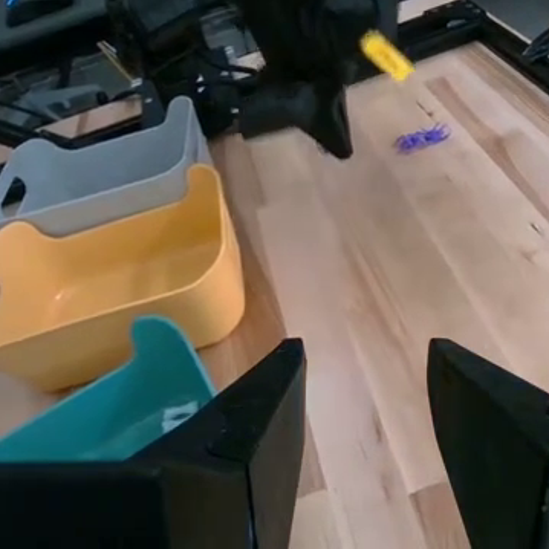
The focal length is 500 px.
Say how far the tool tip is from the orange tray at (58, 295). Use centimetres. The gap is 42.2 centimetres.
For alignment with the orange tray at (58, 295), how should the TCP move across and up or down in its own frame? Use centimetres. You'd move 25.5 centimetres left and 12.0 centimetres down.
